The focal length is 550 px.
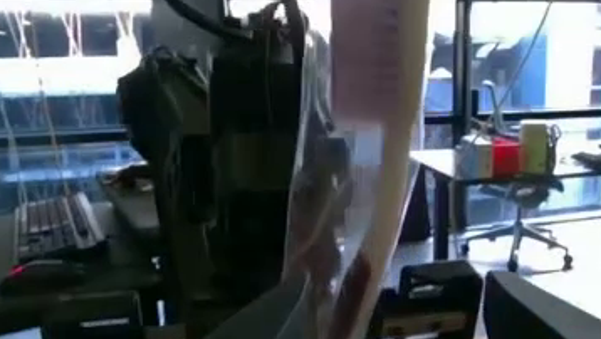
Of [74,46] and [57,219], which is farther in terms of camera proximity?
[74,46]

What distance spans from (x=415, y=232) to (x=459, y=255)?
0.316 metres

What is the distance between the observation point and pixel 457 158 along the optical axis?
2.427m

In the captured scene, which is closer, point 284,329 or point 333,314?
point 284,329

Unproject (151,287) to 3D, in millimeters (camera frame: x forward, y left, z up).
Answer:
(905, 239, -193)

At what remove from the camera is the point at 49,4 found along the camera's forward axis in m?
3.272

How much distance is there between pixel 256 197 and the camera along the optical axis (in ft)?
0.771

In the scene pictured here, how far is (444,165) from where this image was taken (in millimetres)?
2463

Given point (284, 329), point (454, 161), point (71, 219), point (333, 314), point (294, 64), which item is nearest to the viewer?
point (284, 329)

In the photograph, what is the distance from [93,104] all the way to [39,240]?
2.499 m

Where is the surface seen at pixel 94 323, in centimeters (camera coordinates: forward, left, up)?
(21.1, 7.7, -5.8)

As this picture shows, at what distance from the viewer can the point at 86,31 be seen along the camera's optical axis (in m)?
3.321

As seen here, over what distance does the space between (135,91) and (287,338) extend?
47.1 cm

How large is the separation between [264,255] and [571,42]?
3.969 metres

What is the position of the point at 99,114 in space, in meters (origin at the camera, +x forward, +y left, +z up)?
(3.407, 1.184, 0.320)

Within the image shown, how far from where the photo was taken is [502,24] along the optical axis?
3.527 m

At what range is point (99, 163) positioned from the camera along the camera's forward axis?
3439 mm

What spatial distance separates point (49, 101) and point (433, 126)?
235.7cm

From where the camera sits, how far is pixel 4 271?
3.204 ft

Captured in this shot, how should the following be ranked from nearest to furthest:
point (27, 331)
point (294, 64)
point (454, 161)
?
point (294, 64) < point (27, 331) < point (454, 161)

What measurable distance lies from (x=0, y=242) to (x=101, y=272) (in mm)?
329

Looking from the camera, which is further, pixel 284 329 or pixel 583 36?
pixel 583 36

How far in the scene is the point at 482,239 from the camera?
3422mm
